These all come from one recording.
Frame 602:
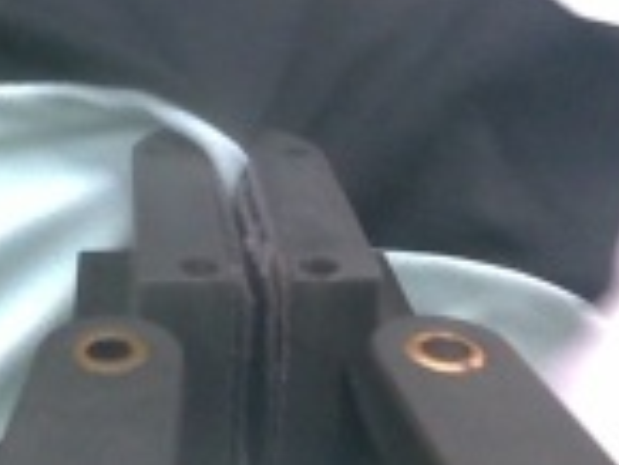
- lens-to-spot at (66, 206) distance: 13.7 cm.
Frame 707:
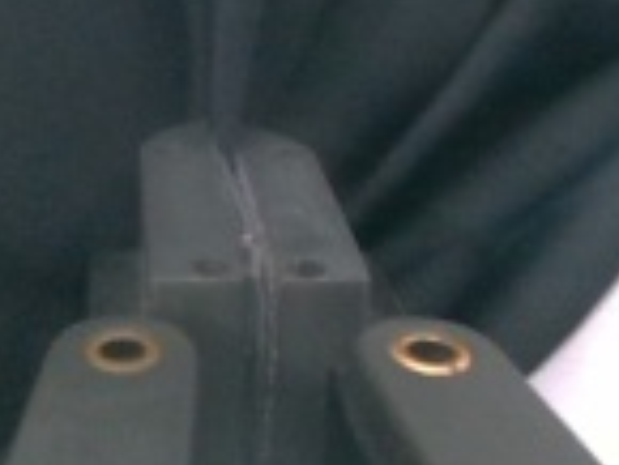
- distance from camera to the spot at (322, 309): 8.2 cm.
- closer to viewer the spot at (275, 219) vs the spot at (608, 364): The spot at (275, 219).
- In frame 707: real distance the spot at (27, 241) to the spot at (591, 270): 7.3 cm.
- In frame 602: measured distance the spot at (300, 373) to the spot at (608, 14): 22.7 cm.
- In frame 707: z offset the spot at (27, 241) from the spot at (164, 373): 5.6 cm.
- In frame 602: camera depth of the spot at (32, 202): 13.6 cm.
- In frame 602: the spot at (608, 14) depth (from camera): 28.2 cm.
